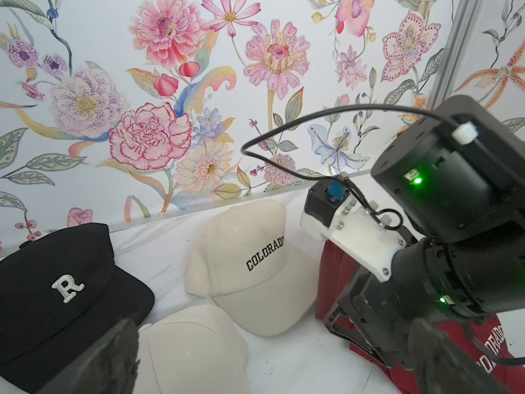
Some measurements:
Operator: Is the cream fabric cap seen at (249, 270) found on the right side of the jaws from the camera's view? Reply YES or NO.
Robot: NO.
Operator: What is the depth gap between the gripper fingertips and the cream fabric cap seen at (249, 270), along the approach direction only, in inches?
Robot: Roughly 10.1in.
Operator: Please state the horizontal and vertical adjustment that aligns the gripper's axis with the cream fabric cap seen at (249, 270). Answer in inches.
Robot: 1.5in left; 8.6in down.
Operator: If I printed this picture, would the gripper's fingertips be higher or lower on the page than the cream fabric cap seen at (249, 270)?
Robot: Lower.
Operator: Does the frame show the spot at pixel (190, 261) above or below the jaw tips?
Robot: Above.
